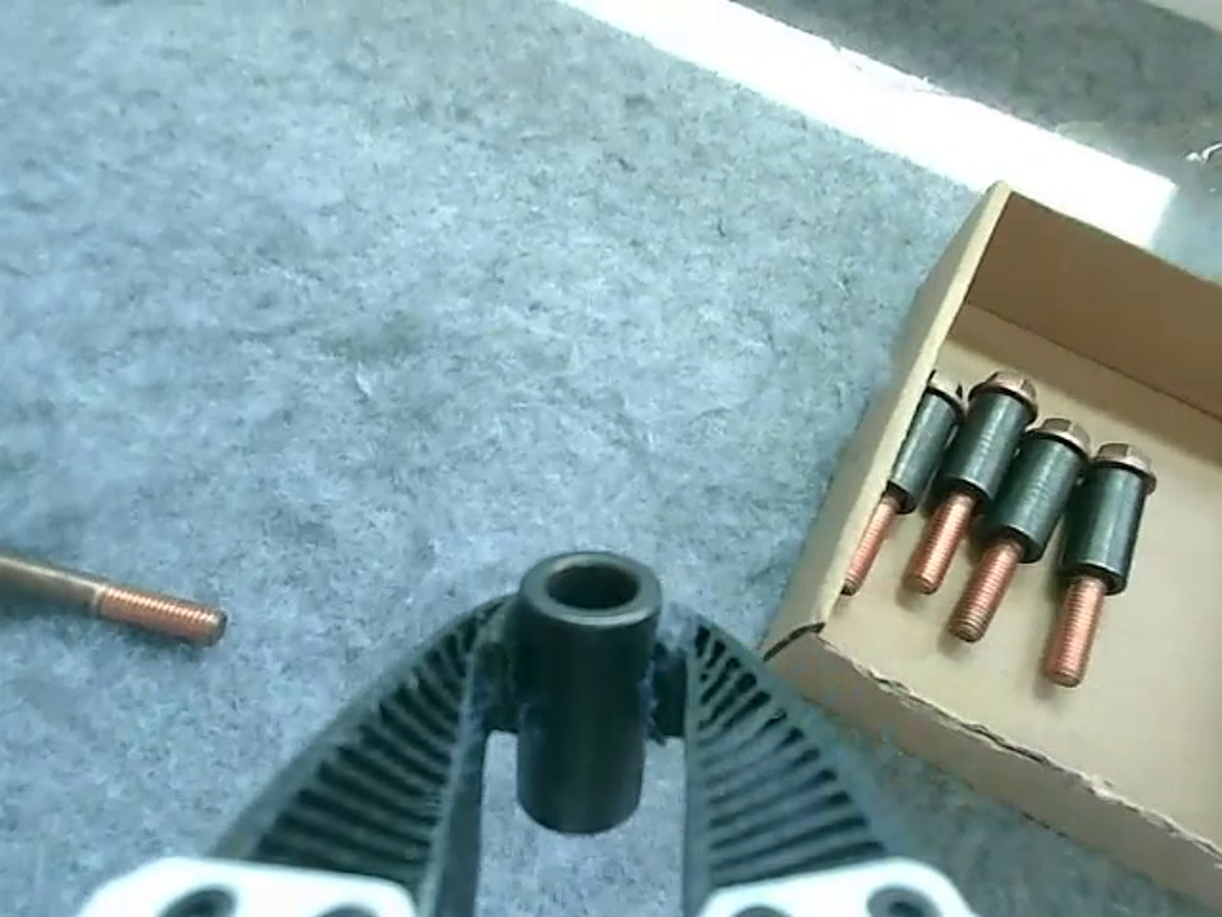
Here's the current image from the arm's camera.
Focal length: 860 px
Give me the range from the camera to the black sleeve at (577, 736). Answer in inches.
4.6 inches
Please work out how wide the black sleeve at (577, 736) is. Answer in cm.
1.8 centimetres
